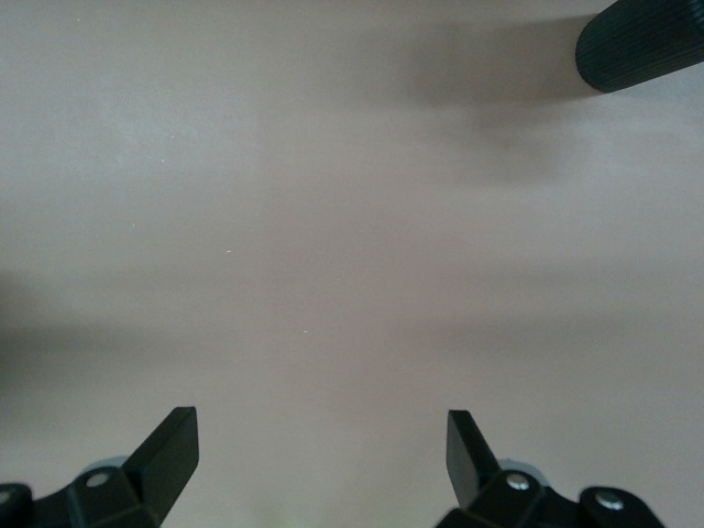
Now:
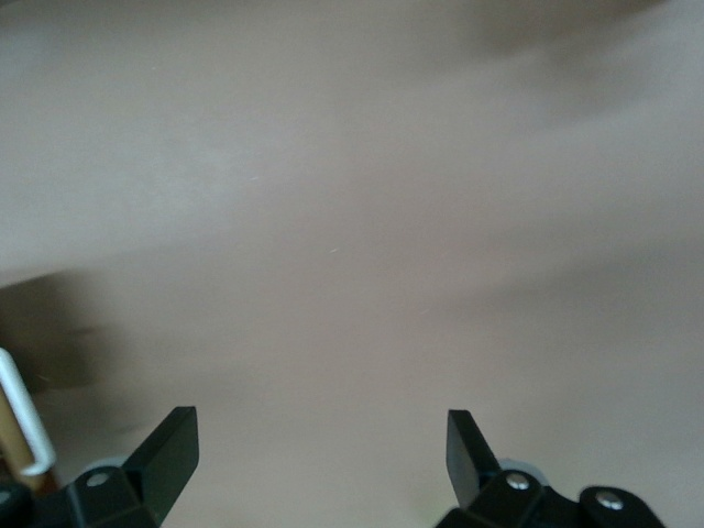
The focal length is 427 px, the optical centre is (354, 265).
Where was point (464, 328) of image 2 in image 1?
[340, 356]
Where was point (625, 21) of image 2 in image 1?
[544, 106]
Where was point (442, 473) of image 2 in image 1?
[291, 492]
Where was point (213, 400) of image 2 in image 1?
[71, 375]
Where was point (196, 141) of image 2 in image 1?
[109, 107]
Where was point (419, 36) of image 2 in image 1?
[355, 66]
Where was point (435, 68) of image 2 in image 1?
[363, 100]
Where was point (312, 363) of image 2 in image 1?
[183, 358]
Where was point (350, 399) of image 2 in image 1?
[214, 402]
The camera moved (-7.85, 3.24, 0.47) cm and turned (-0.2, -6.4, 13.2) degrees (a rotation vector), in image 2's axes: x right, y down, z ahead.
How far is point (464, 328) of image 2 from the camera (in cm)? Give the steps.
Same point in image 1: (340, 356)
Lens distortion: small
Without the rotation = (340, 356) rotated by (0.2, 6.4, -13.2) degrees = (408, 350)
Parallax in x = 408 - 464 = -56 px
Pixels from centre = 408 - 354 = 54 px
Depth = (focal length × move right - pixels from centre × move ahead) / parallax = (427 × (-7.85) - 54 × 0.47) / (-56) = (-3351.95 - 25.38) / (-56) = -3377.33 / (-56) = 60.3 cm
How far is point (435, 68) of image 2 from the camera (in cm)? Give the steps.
Same point in image 1: (363, 100)
Lens distortion: small
Without the rotation = (363, 100) rotated by (0.2, 6.4, -13.2) degrees = (372, 95)
Parallax in x = 372 - 435 = -63 px
Pixels from centre = 372 - 354 = 18 px
Depth = (focal length × move right - pixels from centre × move ahead) / parallax = (427 × (-7.85) - 18 × 0.47) / (-63) = (-3351.95 - 8.46) / (-63) = -3360.41 / (-63) = 53.3 cm
